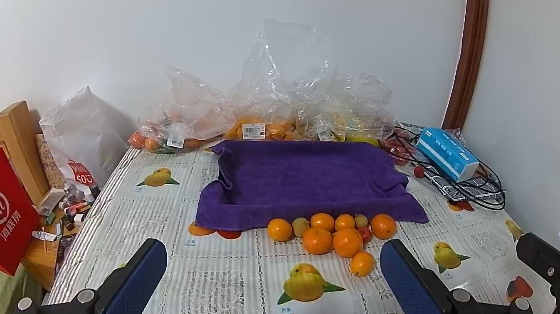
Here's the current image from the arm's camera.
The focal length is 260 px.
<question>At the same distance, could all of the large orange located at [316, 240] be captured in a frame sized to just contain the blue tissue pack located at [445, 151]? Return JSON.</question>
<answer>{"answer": "yes"}</answer>
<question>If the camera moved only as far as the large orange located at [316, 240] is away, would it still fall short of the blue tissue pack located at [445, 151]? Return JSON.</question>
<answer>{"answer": "yes"}</answer>
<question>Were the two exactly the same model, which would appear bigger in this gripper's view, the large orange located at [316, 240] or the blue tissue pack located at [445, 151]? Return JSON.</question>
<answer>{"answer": "the large orange"}</answer>
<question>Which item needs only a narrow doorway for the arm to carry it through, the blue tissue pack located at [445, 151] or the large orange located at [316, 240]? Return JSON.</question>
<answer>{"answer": "the large orange"}</answer>
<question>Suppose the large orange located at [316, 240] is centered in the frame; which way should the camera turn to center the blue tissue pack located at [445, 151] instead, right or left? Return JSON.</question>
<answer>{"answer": "right"}</answer>
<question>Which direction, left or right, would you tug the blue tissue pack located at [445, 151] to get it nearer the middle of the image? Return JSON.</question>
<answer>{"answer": "left"}</answer>
